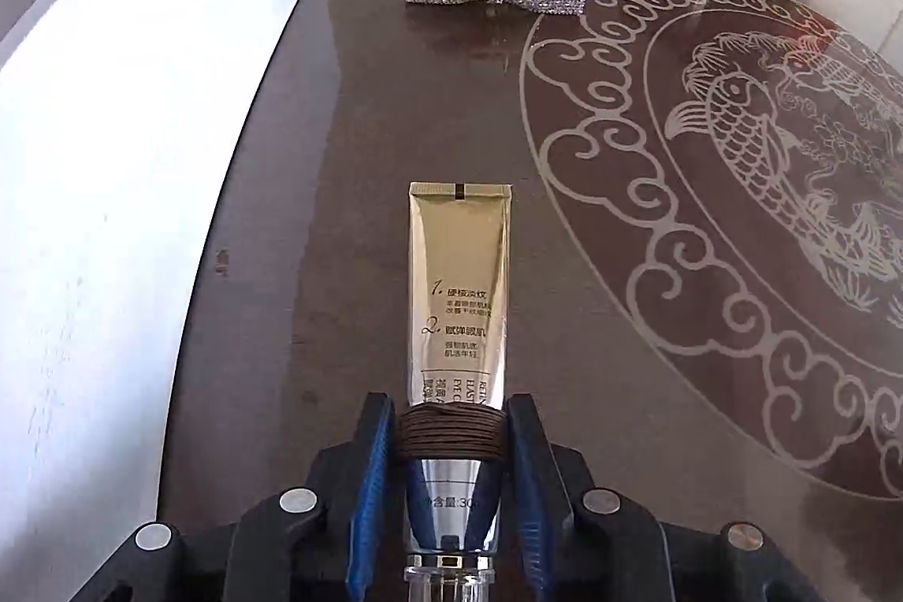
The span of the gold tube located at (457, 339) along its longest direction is 6 cm.
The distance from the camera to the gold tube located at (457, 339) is 12 cm.
